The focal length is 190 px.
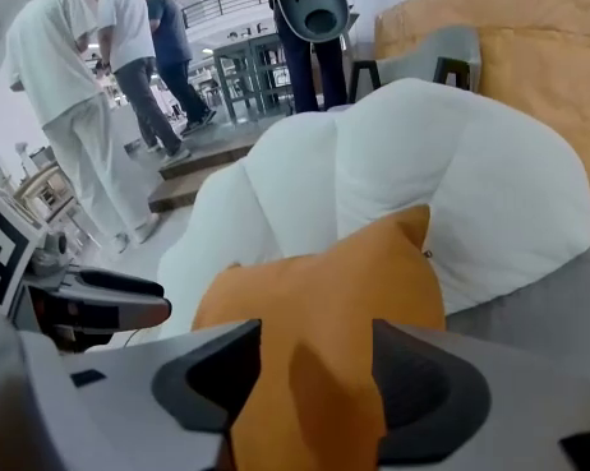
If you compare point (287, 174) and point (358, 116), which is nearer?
point (358, 116)

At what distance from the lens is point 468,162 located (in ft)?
0.622

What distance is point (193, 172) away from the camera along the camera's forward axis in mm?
1399

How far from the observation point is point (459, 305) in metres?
0.226

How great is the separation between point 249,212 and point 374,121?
31.9 cm

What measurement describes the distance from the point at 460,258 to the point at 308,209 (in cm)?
29.1

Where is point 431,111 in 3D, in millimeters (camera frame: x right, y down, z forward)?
(199, -182, 212)

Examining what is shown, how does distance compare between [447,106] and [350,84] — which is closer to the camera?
[447,106]

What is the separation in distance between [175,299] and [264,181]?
352 millimetres

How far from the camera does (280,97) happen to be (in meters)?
1.884

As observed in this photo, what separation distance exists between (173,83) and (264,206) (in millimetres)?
1981

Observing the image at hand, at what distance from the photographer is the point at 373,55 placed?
3.311 ft

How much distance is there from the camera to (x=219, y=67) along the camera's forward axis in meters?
1.478

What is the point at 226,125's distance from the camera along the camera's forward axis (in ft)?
5.443

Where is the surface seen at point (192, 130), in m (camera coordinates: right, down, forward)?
(-1.128, -1.113, 1.793)

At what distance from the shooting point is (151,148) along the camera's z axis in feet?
5.073

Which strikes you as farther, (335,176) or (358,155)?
(335,176)
